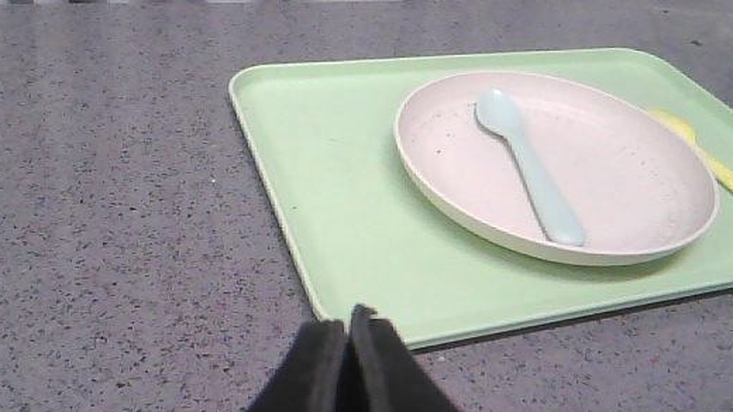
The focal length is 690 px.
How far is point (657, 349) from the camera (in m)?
0.351
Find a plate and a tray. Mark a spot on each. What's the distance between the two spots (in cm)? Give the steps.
Plate: at (640, 188), depth: about 44.7 cm
Tray: at (370, 243), depth: about 38.5 cm
Offset across the image: about 17.9 cm
Depth offset = 44.7 - 38.5 = 6.2 cm
Distance = sqrt(offset across the image^2 + depth offset^2) = sqrt(17.9^2 + 6.2^2) = 18.9 cm
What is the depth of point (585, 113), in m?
0.496
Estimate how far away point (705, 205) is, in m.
0.412
